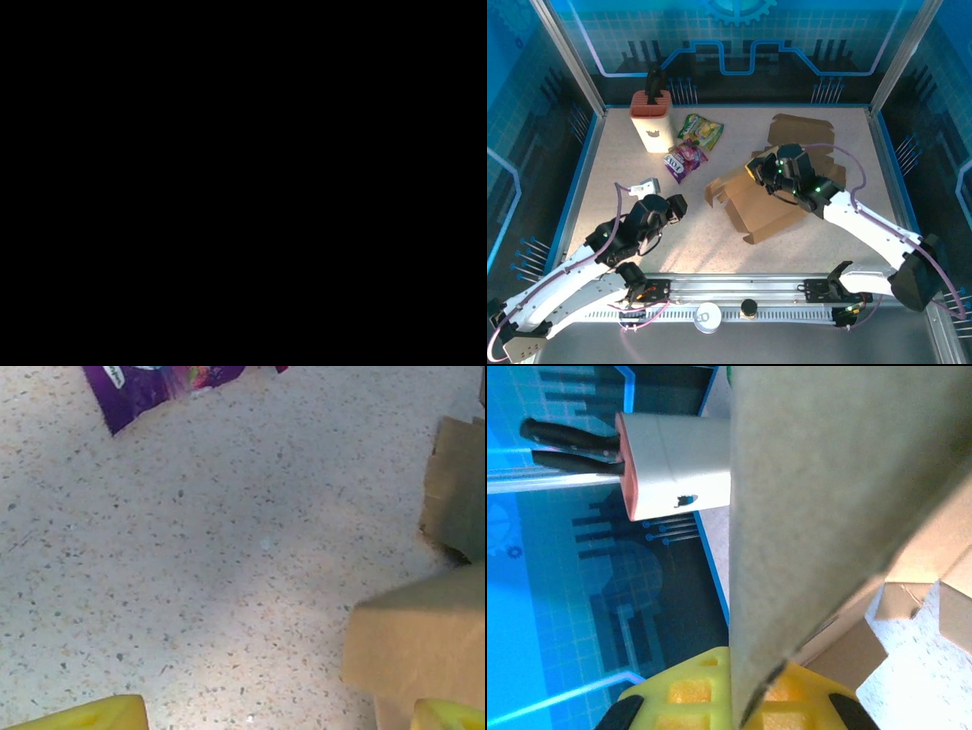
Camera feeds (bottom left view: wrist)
Is pixel (377, 548) in front of pixel (127, 453), as seen from the camera?
A) No B) Yes
A
How much is the distance from pixel (133, 686) to pixel (361, 510)?
A) 21.0 centimeters B) 44.9 centimeters C) 9.8 centimeters D) 4.6 centimeters
A
Tell me which of pixel (324, 659) and pixel (85, 571) is more distant from the lens.
A) pixel (324, 659) B) pixel (85, 571)
A
the depth at pixel (361, 510)?
A) 25.9 centimeters B) 37.2 centimeters
B
What's the z-distance of pixel (133, 686) from the camera?
A) 26.2 centimeters B) 50.9 centimeters C) 98.5 centimeters
A
Guess how far pixel (476, 386) is from the lens.
A) 49.8 centimeters B) 32.2 centimeters
A
